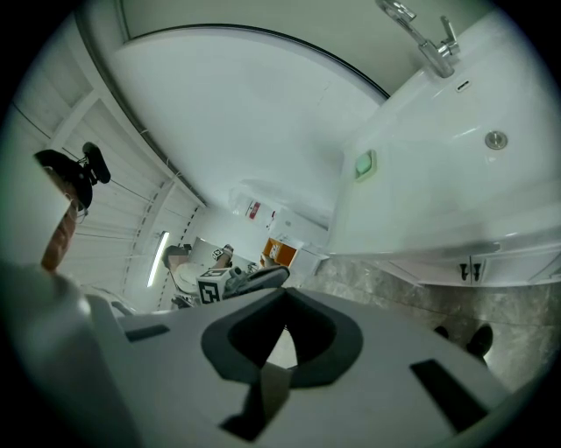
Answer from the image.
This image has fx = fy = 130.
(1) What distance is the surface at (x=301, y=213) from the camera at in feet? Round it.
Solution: 5
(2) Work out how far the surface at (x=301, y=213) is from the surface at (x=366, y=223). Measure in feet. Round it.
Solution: 4
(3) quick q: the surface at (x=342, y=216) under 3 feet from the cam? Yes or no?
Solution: yes
